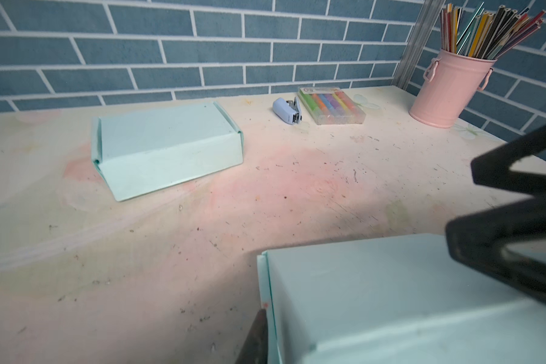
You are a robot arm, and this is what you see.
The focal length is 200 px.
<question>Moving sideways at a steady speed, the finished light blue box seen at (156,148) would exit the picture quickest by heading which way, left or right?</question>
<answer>left</answer>
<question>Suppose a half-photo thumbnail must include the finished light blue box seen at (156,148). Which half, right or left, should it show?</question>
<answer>left</answer>
